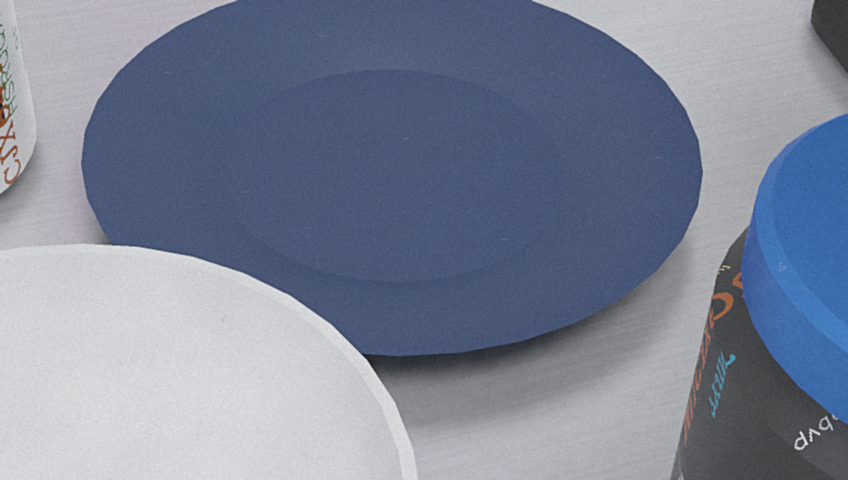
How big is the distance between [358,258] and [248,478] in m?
0.09

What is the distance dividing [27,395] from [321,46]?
0.561 feet

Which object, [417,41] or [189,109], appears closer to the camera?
[189,109]

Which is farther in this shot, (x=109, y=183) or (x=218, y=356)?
(x=109, y=183)

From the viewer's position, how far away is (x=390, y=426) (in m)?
0.30

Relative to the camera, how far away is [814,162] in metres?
0.21

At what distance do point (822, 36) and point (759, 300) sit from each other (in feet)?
1.02

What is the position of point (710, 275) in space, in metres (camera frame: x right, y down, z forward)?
(0.080, 0.010, 0.399)

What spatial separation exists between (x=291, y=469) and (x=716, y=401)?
0.445ft

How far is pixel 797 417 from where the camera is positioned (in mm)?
196

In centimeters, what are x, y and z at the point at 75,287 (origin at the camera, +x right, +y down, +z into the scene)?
(-8.3, 1.1, 34.0)

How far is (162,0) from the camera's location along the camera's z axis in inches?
19.60

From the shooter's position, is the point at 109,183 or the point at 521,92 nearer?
the point at 109,183

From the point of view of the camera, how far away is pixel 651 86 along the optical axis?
0.44 metres

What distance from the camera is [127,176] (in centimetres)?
40.3

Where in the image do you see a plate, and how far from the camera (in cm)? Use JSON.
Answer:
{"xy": [400, 163], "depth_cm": 42.6}

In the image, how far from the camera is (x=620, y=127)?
43.2cm

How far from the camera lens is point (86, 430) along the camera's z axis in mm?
338
